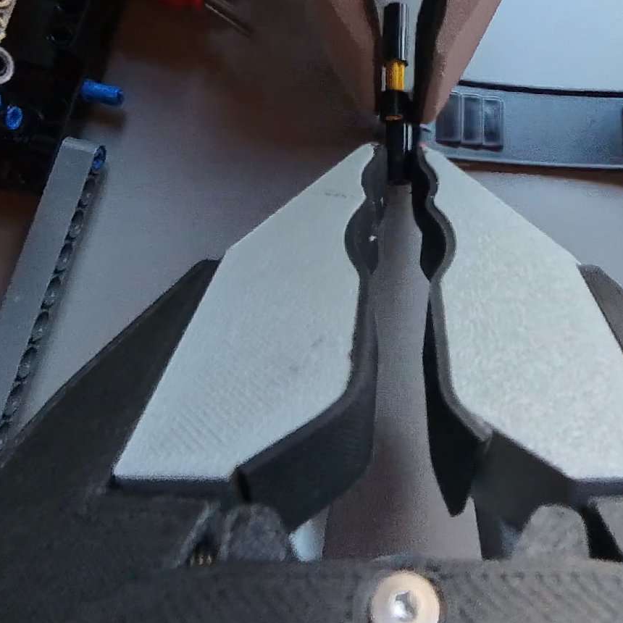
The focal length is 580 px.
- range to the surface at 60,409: 8 cm
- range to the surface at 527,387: 7 cm
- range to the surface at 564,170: 15 cm
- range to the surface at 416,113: 14 cm
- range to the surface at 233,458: 7 cm
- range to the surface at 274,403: 8 cm
